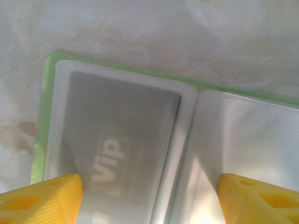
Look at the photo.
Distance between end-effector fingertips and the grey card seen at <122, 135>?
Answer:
2.9 cm
